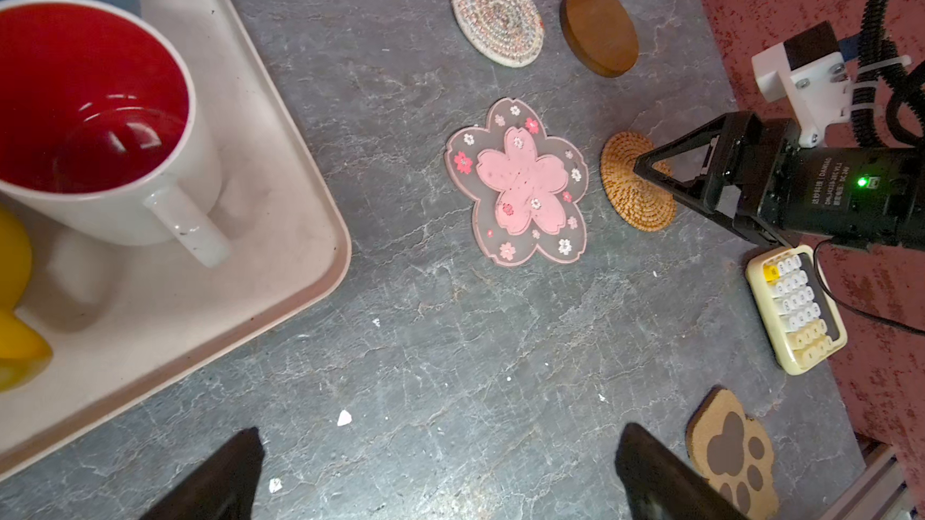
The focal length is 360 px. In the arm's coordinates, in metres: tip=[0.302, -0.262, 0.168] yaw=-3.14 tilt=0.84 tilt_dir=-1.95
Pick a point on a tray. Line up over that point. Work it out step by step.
Tray: at (262, 265)
Going straight down, the gripper lands at: (341, 394)
Error right in the picture ≈ -0.055 m
Error up in the picture ≈ 0.075 m
Picture right, in the arm's axes = (cos(yaw), sin(yaw)) = (cos(-3.14), sin(-3.14)) = (-1.000, -0.002)
Picture up, in the arm's axes = (-sin(yaw), cos(yaw)) = (0.002, -1.000)
Move = error right · picture right + error up · picture up = -0.055 · (-1.000, -0.002) + 0.075 · (0.002, -1.000) = (0.055, -0.075) m
Goal = tip + move = (0.302, -0.262) + (0.055, -0.075) = (0.357, -0.337) m
Distance to move = √(0.055² + (-0.075)²) = 0.093 m
Already lined up (within 0.02 m)? 0.093 ≥ 0.02, so no
